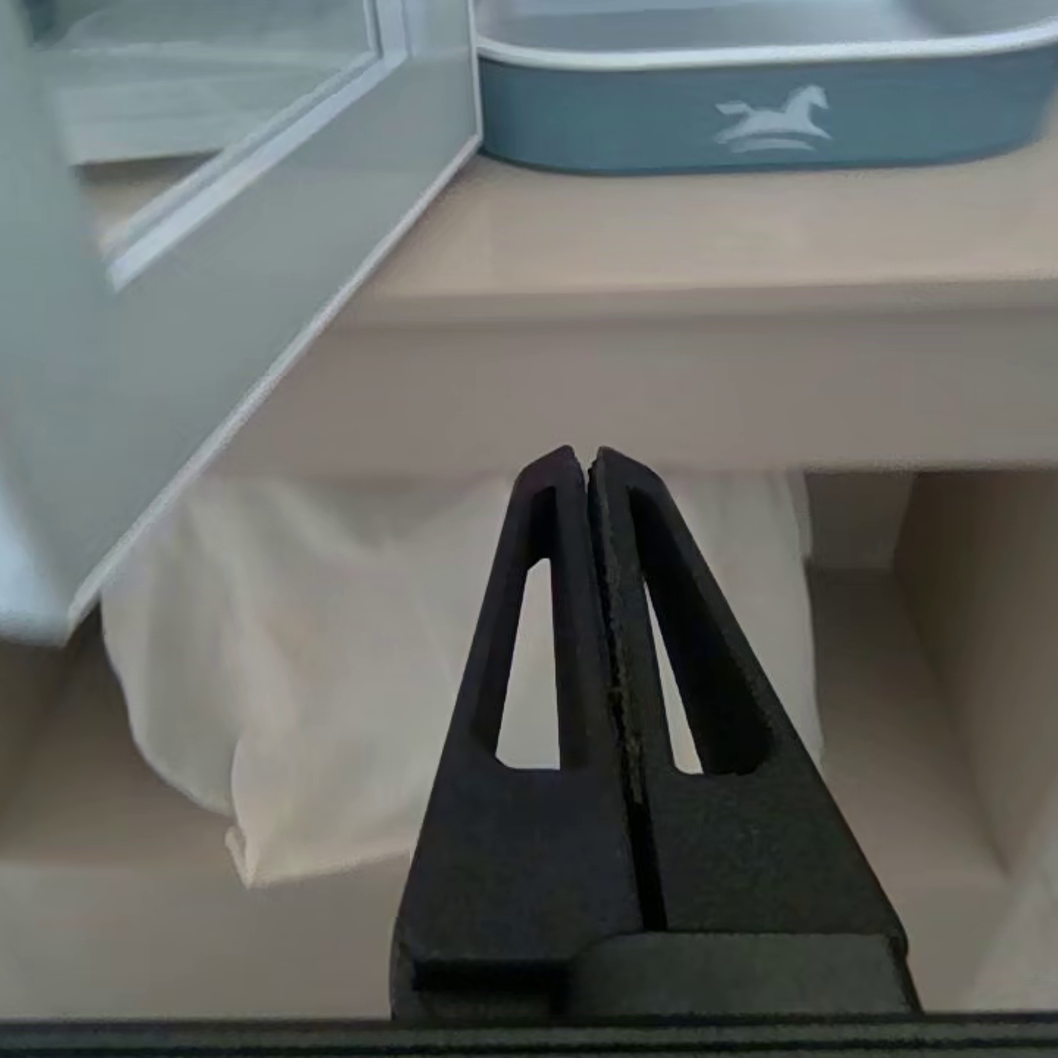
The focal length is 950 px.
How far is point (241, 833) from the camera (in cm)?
74.9
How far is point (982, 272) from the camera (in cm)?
39.6
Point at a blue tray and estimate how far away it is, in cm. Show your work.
Position in the image: (783, 90)
Edges: (481, 87), (1057, 87)
Apparent span = 1057 - 481 = 576 px
Real span ≈ 29.8 cm
Depth = focal length · real span / apparent span = 950 · 29.8 / 576 = 49.1 cm
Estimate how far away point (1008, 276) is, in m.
0.39
